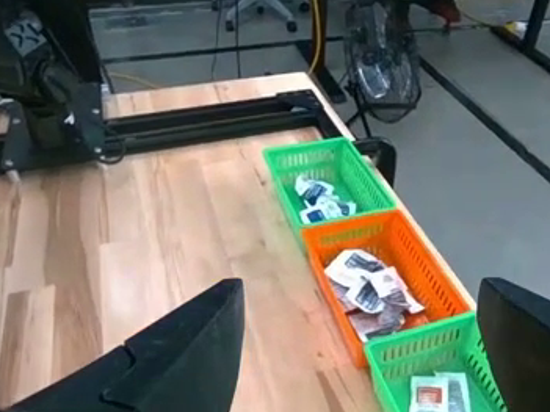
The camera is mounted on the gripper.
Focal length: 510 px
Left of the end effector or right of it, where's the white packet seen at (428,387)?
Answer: Right
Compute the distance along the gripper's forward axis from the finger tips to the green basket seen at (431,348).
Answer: 27.4 cm
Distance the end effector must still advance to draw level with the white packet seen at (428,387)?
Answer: 25.8 cm
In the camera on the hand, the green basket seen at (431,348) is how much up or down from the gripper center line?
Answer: 21.1 cm down
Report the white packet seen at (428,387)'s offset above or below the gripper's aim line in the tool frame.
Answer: 24.0 cm down
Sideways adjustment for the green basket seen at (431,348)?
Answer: 8.4 cm to the right
